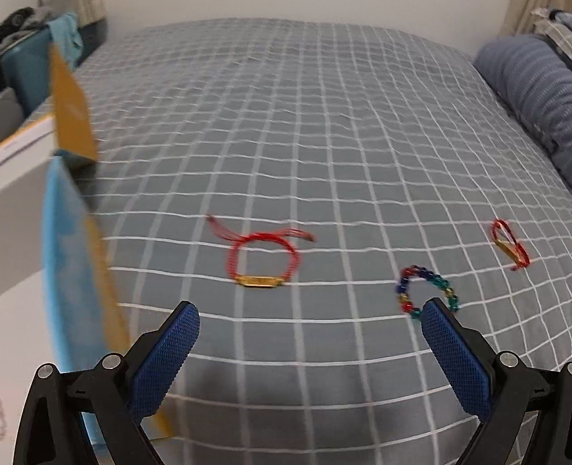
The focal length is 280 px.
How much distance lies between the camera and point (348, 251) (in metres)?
0.270

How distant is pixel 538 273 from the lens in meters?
0.247

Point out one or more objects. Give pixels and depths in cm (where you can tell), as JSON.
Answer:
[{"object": "gold bar", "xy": [259, 282], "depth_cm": 24.1}, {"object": "multicoloured bead bracelet", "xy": [425, 290]}]

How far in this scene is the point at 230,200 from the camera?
0.308 meters

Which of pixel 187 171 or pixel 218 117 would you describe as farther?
pixel 218 117

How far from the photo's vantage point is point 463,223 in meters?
0.301

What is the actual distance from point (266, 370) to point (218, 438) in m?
0.070

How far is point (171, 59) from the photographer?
0.637 m

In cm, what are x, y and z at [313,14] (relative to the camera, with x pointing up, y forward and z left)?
(79.1, 76.9, -8.2)

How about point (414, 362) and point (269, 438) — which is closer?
point (269, 438)

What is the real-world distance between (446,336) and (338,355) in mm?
137

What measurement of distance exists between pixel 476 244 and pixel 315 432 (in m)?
0.274

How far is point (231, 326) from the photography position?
0.218 meters

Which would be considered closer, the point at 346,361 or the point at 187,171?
the point at 346,361

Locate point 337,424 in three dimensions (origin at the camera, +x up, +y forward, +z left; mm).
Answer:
(-146, 170, -36)

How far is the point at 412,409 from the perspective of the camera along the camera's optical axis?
17.2 centimetres

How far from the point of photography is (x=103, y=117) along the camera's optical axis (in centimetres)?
45.9

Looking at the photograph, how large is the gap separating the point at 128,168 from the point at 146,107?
0.213 m
